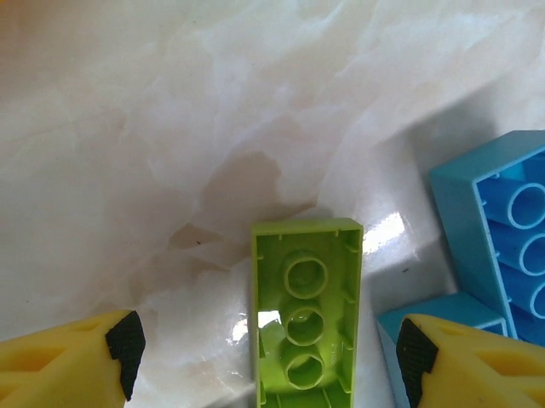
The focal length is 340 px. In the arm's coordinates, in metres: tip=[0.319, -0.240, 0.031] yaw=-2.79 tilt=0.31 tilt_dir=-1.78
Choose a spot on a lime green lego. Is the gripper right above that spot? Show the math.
Lime green lego: at (307, 259)
Going straight down, the gripper lands at: (262, 307)
Offset right in the picture: about 0.012 m
Offset up in the picture: about 0.018 m
Picture right, in the arm's axes = (cos(yaw), sin(yaw)) = (cos(-2.79), sin(-2.79)) = (-0.939, -0.344)
Picture up, in the arm's axes = (-sin(yaw), cos(yaw)) = (0.344, -0.939)
Move = offset right * picture right + offset up * picture up = 0.012 * (-0.939, -0.344) + 0.018 * (0.344, -0.939) = (-0.005, -0.021) m
New position = tip + move = (0.319, -0.240) + (-0.005, -0.021) = (0.314, -0.261) m
Distance to move = sqrt((-0.005)^2 + (-0.021)^2) = 0.022 m
Lined up (within 0.02 m)? 0.022 >= 0.02, so no
